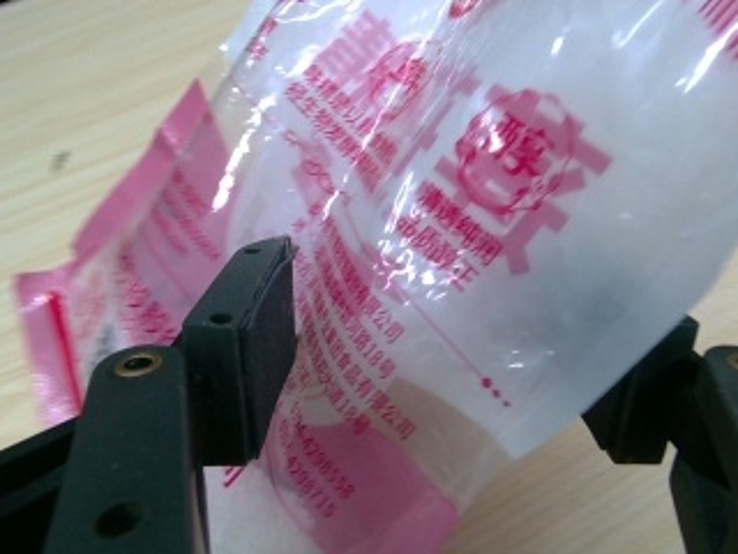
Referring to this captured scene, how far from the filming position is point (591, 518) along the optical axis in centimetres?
12.4

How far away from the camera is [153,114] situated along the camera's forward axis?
0.26m

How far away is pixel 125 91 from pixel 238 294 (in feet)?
0.81

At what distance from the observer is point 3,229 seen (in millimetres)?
224

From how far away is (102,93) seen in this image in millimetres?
276

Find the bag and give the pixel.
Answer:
[473, 174]

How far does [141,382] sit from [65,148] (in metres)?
0.23

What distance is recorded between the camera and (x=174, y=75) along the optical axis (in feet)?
0.90

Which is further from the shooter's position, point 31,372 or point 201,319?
point 31,372

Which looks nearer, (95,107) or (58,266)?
(58,266)

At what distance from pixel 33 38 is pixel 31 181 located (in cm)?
15.0

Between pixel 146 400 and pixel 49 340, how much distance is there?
0.15m

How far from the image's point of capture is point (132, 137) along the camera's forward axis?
0.25 meters

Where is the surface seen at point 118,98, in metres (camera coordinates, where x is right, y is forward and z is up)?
(-0.133, 0.270, 0.095)

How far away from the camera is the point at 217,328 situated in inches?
2.81

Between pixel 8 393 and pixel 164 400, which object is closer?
pixel 164 400

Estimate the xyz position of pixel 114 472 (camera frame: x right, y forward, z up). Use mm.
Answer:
(-27, 54, -21)

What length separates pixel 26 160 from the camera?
251mm
